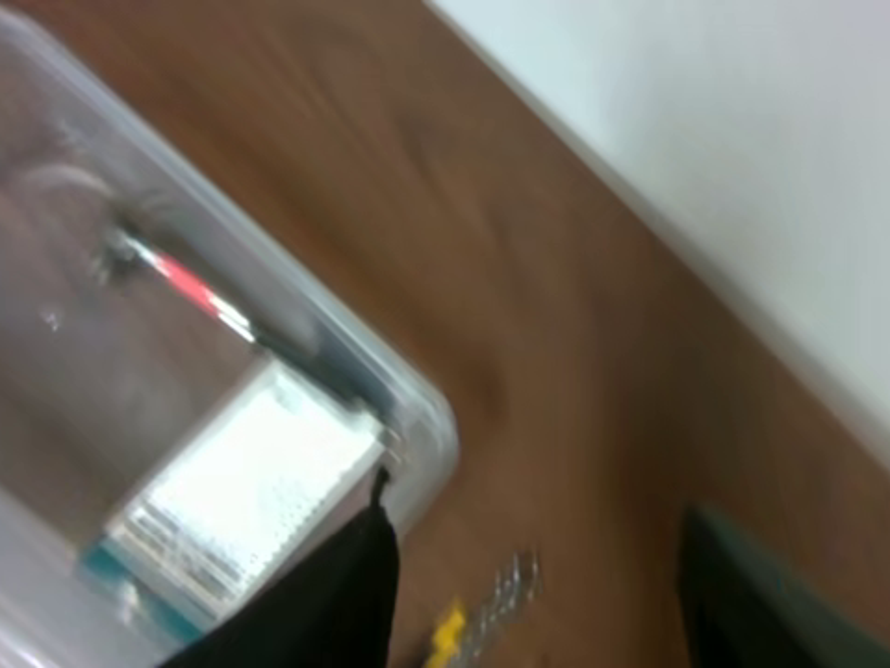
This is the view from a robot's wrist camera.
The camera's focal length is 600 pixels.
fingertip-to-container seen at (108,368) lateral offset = 24.9 centimeters to the left
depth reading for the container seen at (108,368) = 34.7 centimeters
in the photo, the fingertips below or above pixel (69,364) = below
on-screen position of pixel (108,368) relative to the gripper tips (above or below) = above
